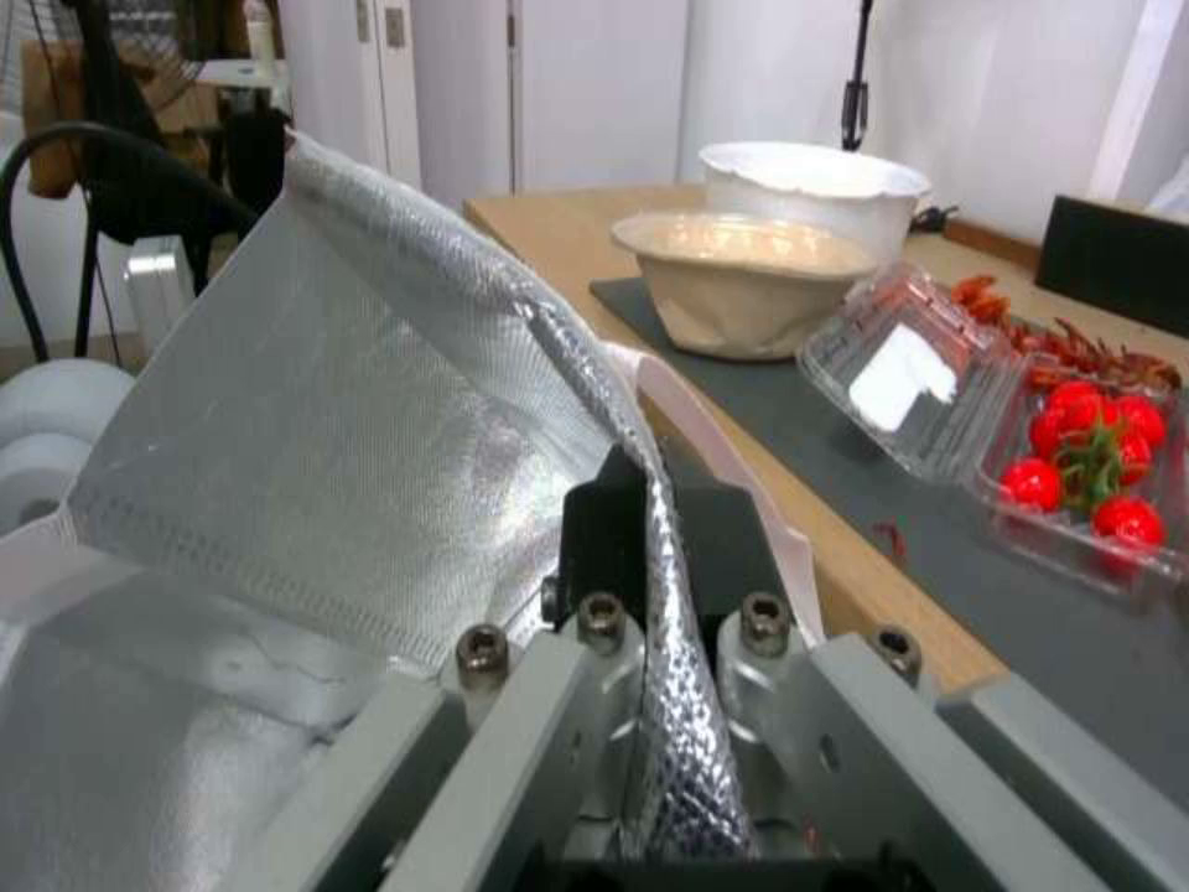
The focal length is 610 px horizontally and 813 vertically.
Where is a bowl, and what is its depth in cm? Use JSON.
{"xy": [741, 286], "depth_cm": 41.8}
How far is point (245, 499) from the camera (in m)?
0.18
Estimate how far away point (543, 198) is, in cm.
80.3
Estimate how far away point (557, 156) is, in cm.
125.0
